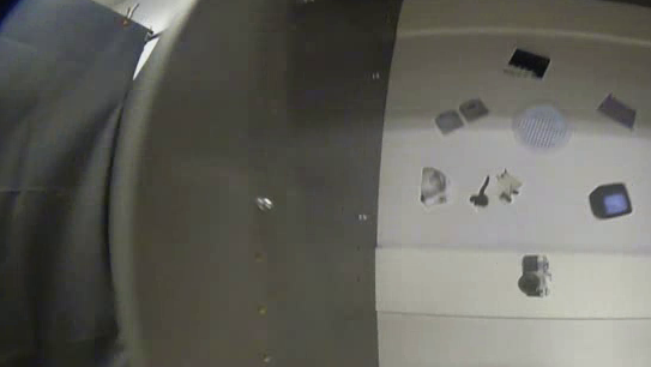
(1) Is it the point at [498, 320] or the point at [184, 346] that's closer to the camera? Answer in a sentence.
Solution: Depth-wise, of the point at [498, 320] and the point at [184, 346], the nearer is the point at [184, 346].
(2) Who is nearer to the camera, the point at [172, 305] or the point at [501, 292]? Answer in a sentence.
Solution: Depth-wise, of the point at [172, 305] and the point at [501, 292], the nearer is the point at [172, 305].
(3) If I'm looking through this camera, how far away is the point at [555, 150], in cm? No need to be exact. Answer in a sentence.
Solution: The estimated depth of the point at [555, 150] from the camera is 35 centimetres.
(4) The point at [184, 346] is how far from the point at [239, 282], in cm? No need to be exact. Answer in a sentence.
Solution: The distance from the point at [239, 282] to the point at [184, 346] is 5 centimetres.
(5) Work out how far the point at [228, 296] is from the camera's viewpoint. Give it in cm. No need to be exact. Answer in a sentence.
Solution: From the viewpoint of this photo, the point at [228, 296] is 19 centimetres away.
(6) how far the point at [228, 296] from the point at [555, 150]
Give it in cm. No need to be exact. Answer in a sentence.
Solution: The distance of the point at [228, 296] from the point at [555, 150] is about 34 centimetres.
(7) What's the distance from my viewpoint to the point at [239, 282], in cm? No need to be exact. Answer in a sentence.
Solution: The point at [239, 282] is at a depth of 20 centimetres.
